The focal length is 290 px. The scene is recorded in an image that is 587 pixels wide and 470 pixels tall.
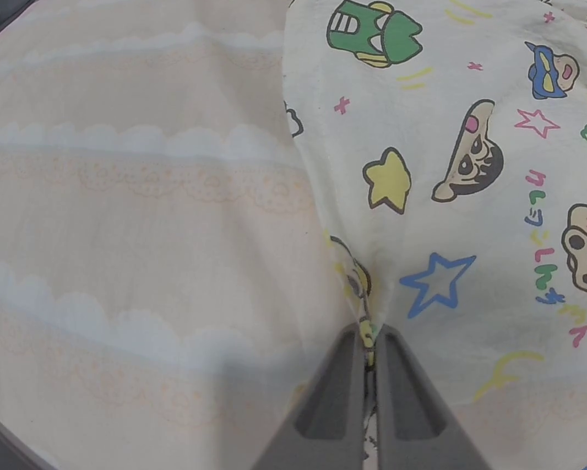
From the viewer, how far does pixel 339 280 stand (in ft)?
0.316

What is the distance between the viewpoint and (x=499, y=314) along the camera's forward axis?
8.3 centimetres

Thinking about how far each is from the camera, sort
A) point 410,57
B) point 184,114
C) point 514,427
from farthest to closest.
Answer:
point 184,114 > point 410,57 > point 514,427

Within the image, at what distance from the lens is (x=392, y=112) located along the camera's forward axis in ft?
0.342

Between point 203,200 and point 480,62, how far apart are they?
0.463 ft

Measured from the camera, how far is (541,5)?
0.303ft

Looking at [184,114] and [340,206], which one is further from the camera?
[184,114]

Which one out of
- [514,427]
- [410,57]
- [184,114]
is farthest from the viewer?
[184,114]

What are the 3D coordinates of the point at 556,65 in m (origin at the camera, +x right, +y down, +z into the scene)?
(0.155, -0.099, 0.103)

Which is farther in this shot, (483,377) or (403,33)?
(403,33)

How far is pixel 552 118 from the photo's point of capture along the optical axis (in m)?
0.101

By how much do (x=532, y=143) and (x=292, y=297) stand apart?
0.130 metres

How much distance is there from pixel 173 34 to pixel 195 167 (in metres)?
0.110

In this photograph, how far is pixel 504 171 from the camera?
0.326 feet

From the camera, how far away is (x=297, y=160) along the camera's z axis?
108 mm

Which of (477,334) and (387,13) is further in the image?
(387,13)

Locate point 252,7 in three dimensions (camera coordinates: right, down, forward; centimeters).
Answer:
(-3.6, -14.8, 15.7)

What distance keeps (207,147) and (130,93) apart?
2.66 inches

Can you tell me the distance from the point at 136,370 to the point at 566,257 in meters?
0.168

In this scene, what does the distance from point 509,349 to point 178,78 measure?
0.192m

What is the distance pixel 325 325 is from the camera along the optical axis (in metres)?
0.091

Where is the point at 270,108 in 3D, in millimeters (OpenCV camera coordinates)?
(-12, -55, 120)

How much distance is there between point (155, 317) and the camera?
3.93 inches
